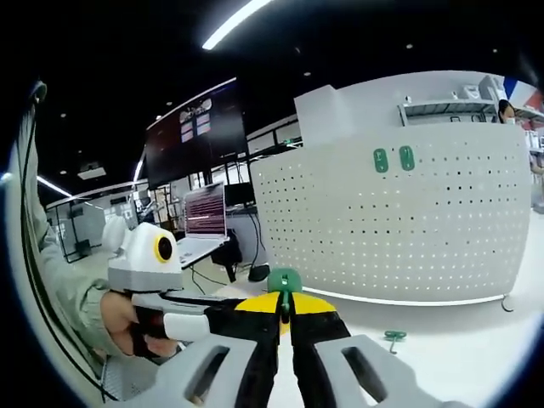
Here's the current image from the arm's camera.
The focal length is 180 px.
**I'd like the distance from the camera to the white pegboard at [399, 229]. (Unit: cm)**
About 28.9 cm from the camera.

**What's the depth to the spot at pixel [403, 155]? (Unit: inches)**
The depth is 10.2 in.

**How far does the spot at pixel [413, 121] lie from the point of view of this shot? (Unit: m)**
1.833 m or so.

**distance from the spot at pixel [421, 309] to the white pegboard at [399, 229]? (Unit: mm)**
Roughly 198 mm in a straight line.

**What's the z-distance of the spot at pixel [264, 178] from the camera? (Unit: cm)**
Looks like 47.5 cm.

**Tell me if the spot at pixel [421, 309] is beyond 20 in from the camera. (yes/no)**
no

